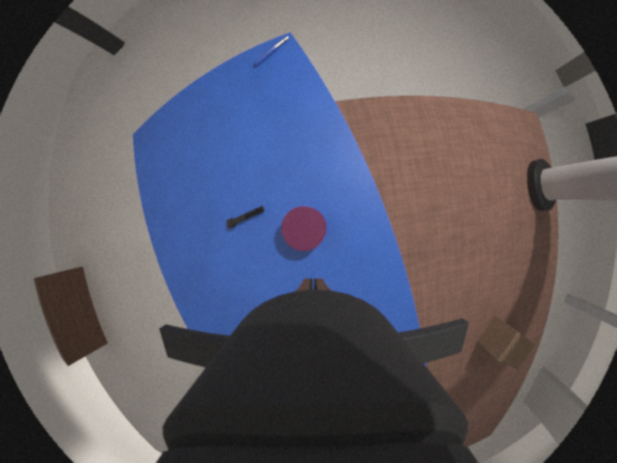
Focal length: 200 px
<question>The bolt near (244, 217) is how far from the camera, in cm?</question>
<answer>24 cm</answer>
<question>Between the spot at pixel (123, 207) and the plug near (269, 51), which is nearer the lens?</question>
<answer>the plug near (269, 51)</answer>
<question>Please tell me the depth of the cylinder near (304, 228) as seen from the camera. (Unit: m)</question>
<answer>0.21 m</answer>
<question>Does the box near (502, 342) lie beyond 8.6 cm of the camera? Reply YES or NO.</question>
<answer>YES</answer>
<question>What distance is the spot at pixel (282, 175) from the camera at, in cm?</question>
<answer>24 cm</answer>
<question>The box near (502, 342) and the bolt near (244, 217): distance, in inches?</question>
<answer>16 in</answer>
